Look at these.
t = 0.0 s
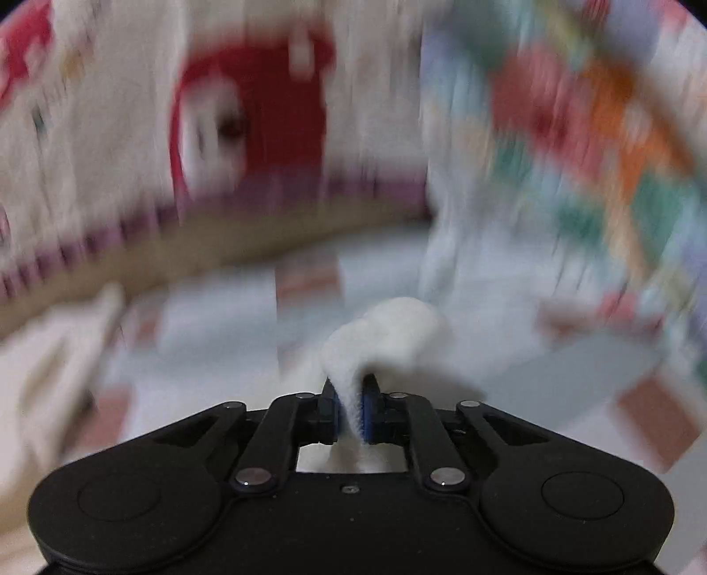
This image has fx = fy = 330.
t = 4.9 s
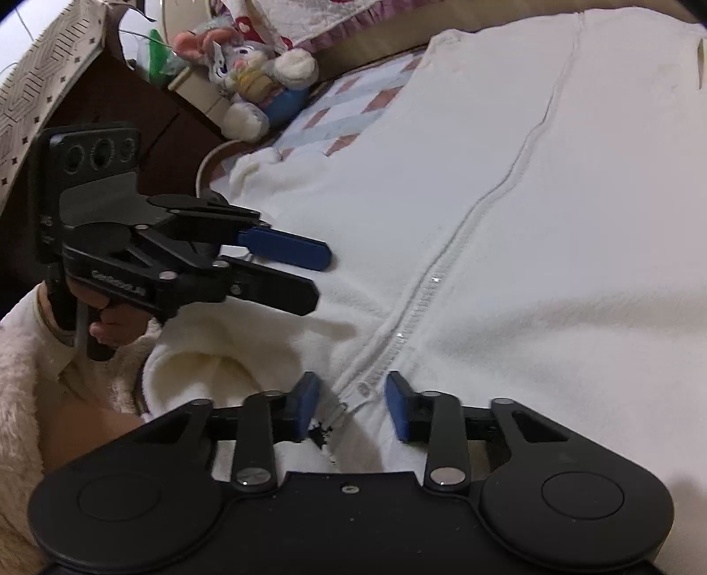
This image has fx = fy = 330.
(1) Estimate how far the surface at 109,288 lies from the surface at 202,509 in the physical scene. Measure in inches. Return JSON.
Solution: {"value_in": 4.6}
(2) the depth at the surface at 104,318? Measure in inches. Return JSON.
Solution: {"value_in": 6.1}
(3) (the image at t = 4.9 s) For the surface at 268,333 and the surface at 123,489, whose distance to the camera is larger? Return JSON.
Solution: {"value": "surface at 268,333"}
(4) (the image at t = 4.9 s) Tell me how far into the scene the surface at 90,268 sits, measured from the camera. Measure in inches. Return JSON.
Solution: {"value_in": 4.3}
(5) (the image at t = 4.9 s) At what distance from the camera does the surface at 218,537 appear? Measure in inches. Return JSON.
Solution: {"value_in": 1.5}
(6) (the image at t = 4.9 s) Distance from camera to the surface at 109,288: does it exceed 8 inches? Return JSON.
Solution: {"value": false}
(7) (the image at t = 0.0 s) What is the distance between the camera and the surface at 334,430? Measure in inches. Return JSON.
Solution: {"value_in": 3.6}
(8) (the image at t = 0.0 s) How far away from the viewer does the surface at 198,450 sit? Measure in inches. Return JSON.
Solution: {"value_in": 2.4}
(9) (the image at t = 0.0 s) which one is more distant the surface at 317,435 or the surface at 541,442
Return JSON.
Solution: {"value": "surface at 317,435"}
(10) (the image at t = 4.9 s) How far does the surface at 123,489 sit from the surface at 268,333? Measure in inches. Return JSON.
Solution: {"value_in": 5.1}
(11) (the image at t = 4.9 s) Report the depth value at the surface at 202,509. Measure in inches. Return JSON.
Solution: {"value_in": 1.7}
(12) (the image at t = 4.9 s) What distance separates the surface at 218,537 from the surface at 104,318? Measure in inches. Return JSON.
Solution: {"value_in": 7.1}
